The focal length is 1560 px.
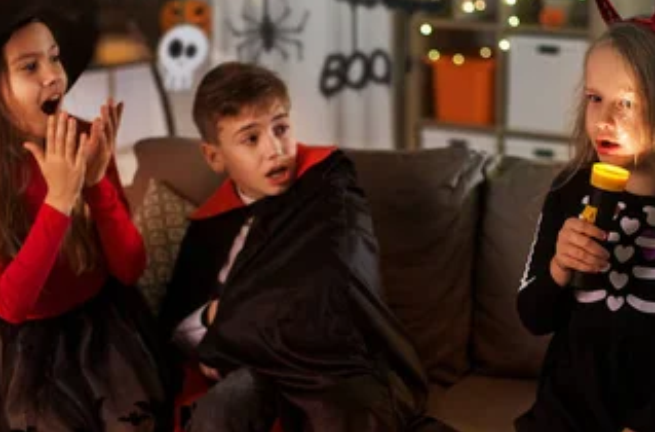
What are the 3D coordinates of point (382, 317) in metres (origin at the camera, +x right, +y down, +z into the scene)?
(0.10, 0.18, 2.71)

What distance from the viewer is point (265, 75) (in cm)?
277

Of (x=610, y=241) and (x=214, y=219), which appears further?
(x=214, y=219)

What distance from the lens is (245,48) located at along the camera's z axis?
530 cm

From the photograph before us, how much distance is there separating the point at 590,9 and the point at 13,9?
2949mm

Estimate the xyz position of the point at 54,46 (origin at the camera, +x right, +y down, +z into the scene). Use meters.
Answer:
(-0.47, -0.29, 2.71)

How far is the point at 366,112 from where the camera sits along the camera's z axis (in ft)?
18.3

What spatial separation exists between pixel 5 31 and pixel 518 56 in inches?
119

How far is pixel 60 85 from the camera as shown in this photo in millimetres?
2705

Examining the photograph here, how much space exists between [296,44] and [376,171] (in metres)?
2.45

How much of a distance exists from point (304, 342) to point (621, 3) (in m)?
2.93

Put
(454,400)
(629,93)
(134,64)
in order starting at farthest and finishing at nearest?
(134,64), (454,400), (629,93)

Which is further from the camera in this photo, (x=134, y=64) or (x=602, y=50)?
(x=134, y=64)

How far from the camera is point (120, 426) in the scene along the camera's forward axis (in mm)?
2616

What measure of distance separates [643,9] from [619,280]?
9.68 feet

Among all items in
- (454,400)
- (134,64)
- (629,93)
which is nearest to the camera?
(629,93)

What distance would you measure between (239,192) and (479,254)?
0.48 meters

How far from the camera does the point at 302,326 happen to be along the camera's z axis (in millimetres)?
2649

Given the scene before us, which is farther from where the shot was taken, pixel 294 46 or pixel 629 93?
pixel 294 46

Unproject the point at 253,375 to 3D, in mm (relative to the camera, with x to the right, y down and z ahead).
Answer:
(-125, 269, 2639)

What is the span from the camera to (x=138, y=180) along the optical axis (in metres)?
3.15

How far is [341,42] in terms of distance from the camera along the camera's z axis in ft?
17.9

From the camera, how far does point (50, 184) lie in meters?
2.57
